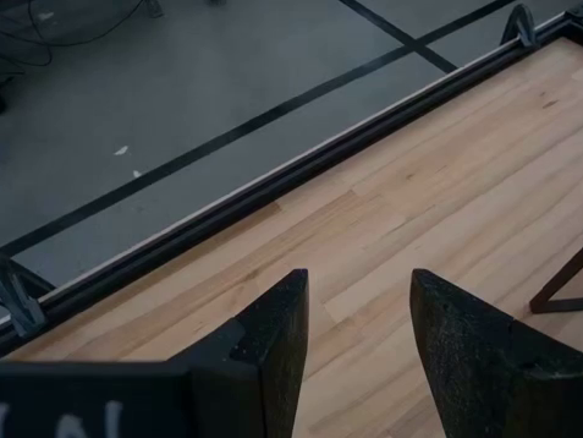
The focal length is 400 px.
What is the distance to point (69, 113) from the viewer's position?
6.882ft

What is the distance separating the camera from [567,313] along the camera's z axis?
32.8cm

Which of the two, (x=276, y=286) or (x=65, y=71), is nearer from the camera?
(x=276, y=286)

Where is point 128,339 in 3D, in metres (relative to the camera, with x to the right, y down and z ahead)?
(-0.152, 0.114, 0.386)

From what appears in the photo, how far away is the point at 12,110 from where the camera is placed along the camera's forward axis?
7.117 ft

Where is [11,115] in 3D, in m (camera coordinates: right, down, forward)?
(-1.411, -0.523, 2.143)

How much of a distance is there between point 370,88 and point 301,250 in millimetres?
1700

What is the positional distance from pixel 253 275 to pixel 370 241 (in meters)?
0.125

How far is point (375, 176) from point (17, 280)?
38.0 cm

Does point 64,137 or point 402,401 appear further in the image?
point 64,137

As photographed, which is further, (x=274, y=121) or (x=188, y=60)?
(x=188, y=60)

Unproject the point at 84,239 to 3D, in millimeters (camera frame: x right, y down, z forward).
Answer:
(-796, 79, 1611)

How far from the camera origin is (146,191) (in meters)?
1.712

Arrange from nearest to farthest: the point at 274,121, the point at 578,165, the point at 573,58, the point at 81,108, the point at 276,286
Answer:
the point at 276,286
the point at 578,165
the point at 573,58
the point at 274,121
the point at 81,108

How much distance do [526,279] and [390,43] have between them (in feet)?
6.801

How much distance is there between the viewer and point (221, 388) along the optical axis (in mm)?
45

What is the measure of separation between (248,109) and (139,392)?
1.991 metres

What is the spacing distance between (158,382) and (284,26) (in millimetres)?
2578

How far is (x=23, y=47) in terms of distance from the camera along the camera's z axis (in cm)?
250.0

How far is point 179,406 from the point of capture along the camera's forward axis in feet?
0.118

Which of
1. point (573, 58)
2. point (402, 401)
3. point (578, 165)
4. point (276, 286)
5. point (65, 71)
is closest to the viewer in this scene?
point (276, 286)

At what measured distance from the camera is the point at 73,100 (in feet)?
7.046

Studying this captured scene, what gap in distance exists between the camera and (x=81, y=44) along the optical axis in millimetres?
2456
